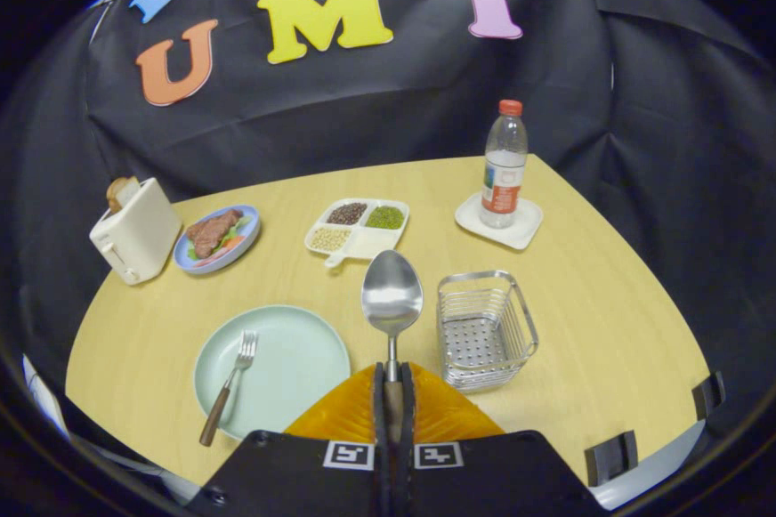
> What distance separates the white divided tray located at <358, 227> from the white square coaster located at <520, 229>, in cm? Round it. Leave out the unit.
27
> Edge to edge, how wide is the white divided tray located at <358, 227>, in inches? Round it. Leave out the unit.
7
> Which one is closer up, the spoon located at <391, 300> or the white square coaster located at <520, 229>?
spoon
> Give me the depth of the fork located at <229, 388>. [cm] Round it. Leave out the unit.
24
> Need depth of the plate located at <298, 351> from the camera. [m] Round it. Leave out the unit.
0.30
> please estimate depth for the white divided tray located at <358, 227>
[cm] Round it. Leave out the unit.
47
